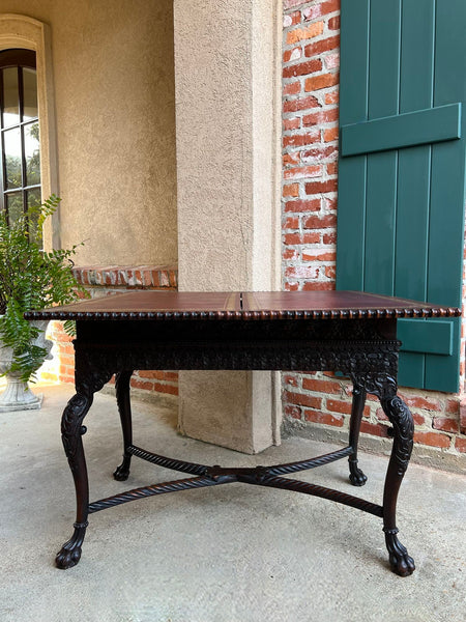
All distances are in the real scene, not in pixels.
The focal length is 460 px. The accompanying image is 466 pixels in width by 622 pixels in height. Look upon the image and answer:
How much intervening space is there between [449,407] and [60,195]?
3415 mm

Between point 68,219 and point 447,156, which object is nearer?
point 447,156

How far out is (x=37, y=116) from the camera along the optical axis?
4.42 metres

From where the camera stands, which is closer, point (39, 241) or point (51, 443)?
point (51, 443)

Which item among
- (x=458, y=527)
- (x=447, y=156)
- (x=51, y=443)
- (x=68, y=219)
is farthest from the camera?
(x=68, y=219)

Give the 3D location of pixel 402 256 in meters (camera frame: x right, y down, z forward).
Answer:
(0.79, -0.25, 2.14)

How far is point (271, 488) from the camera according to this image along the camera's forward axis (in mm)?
1993

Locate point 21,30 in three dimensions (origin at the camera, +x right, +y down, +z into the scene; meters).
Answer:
(-1.89, -2.50, 4.12)

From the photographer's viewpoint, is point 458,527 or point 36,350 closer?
point 458,527

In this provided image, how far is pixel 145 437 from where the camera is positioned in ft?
8.53

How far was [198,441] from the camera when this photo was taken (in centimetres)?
254

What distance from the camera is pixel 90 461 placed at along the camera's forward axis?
229cm

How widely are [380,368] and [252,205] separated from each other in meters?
1.14

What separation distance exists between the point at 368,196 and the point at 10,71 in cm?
416

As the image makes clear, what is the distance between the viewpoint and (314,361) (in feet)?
4.67

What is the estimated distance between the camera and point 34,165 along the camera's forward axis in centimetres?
447

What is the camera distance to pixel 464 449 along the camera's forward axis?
6.81 ft

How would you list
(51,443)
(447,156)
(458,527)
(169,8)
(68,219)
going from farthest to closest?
1. (68,219)
2. (169,8)
3. (51,443)
4. (447,156)
5. (458,527)

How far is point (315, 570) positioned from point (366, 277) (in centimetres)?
134

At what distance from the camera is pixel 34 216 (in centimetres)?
445

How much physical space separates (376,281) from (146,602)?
1.64 meters

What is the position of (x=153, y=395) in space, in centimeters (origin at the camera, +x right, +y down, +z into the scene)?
(-57, 60, 329)

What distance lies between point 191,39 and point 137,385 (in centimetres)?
224
